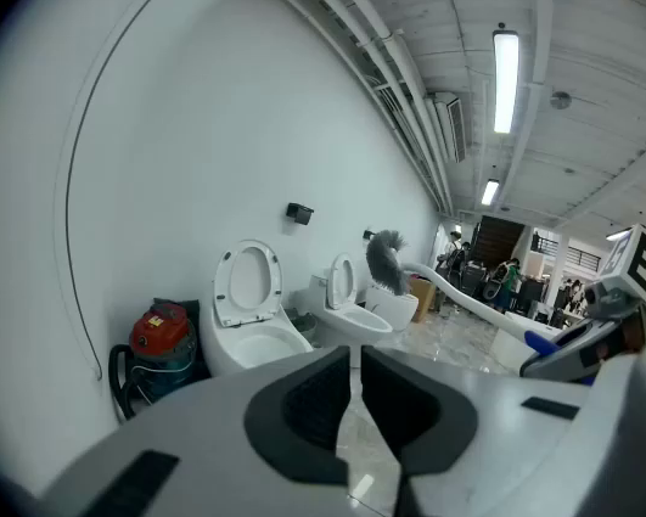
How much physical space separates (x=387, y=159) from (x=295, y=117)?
1458mm

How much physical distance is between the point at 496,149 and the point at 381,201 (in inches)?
76.18

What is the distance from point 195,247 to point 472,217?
6.305m

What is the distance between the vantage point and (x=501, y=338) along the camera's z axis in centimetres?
169.5

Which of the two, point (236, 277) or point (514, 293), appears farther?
point (514, 293)

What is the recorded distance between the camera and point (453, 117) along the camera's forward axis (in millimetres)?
1457

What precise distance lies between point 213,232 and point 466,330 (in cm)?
359.3

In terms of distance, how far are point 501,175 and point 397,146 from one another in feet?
6.775

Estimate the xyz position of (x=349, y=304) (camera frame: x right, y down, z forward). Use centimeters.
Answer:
(22.6, 40.2, 154.9)

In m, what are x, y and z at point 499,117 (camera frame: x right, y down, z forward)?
(1.663, -1.419, 1.024)

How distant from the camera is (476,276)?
3.848 meters

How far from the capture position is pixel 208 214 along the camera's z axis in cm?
98.4

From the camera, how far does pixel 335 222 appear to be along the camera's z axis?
1.755 m

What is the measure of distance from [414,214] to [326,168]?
2496 millimetres

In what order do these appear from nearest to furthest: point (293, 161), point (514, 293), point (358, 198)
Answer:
1. point (293, 161)
2. point (358, 198)
3. point (514, 293)

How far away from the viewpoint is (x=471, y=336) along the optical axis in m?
2.179

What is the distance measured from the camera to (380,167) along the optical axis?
204.6cm

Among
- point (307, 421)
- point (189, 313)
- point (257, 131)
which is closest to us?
point (307, 421)

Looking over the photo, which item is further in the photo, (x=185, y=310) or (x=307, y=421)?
(x=185, y=310)

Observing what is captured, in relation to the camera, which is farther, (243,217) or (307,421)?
(243,217)

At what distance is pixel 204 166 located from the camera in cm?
89.0

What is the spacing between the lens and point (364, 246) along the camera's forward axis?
2233 mm

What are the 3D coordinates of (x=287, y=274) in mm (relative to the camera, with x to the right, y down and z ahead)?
(-291, 130, 1513)
